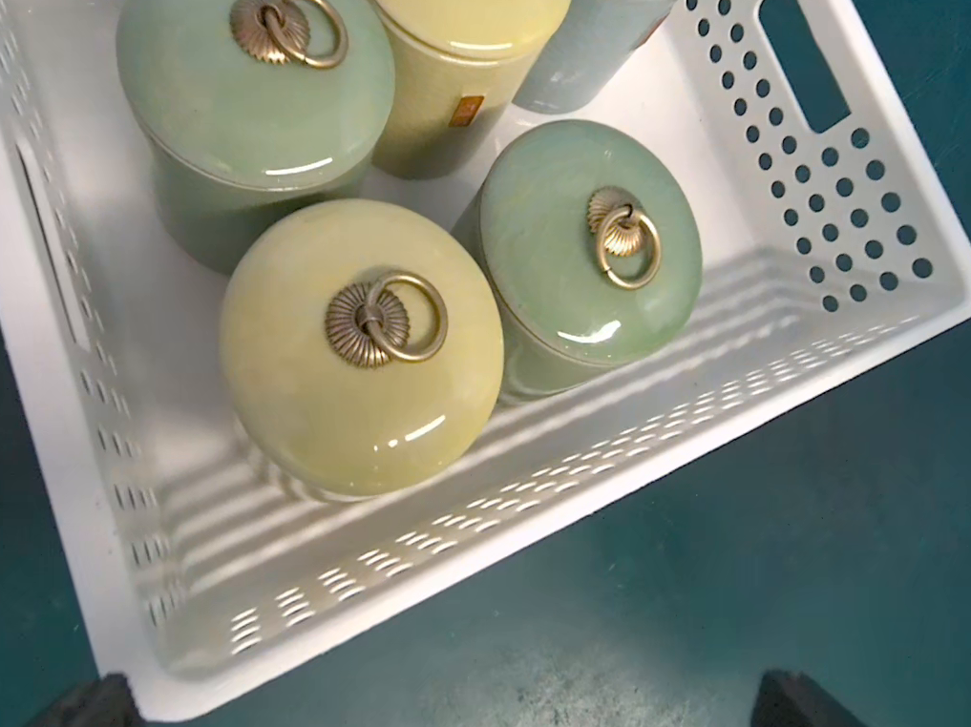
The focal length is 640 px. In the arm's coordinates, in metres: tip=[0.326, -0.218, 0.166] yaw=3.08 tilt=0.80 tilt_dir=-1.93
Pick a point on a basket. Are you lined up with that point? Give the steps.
Basket: pixel (437, 554)
Spot straight below the gripper: (362, 620)
Error right in the image ≈ 0.022 m
Error up in the image ≈ 0.014 m
Image right, in the arm's axes = (cos(yaw), sin(yaw)) = (cos(3.08), sin(3.08)) = (-0.998, 0.062)
Image up, in the arm's axes = (-sin(yaw), cos(yaw)) = (-0.062, -0.998)
Move = error right * image right + error up * image up = 0.022 * (-0.998, 0.062) + 0.014 * (-0.062, -0.998) = (-0.023, -0.013) m
New position = tip + move = (0.326, -0.218) + (-0.023, -0.013) = (0.303, -0.231) m
Distance to move = sqrt((-0.023)^2 + (-0.013)^2) = 0.026 m
Lined up (within 0.02 m)? 0.026 >= 0.02, so no
